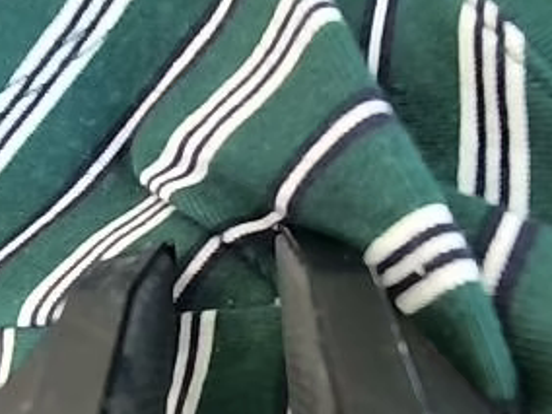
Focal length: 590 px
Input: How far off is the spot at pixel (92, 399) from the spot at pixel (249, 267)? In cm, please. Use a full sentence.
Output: The distance of the spot at pixel (249, 267) from the spot at pixel (92, 399) is about 4.3 centimetres.
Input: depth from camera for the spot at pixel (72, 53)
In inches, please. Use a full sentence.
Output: The spot at pixel (72, 53) appears at a camera distance of 4.6 inches.
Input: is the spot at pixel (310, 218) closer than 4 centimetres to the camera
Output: no
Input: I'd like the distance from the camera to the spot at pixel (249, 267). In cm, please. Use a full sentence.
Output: The camera is separated from the spot at pixel (249, 267) by 9.8 centimetres.
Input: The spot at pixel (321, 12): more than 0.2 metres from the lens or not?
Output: no
